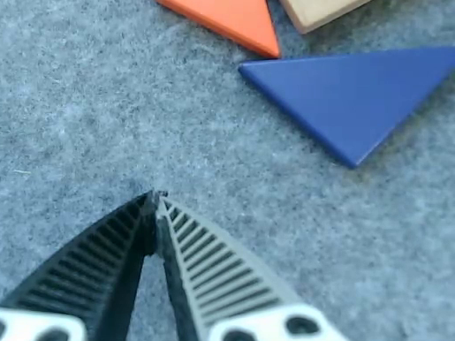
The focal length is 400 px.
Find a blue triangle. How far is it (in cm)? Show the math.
Position in the image: (350, 101)
Edge pixels: (346, 55), (355, 166)
Size in pixels = √((355 - 346)² + (166 - 55)²) = 111 px
Physical size ≈ 3.3 cm
Depth = focal length × physical size / size in pixels = 400 × 3.3 / 111 = 11.9 cm
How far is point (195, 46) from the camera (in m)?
0.138
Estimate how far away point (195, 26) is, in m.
0.139
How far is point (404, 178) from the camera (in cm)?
12.4
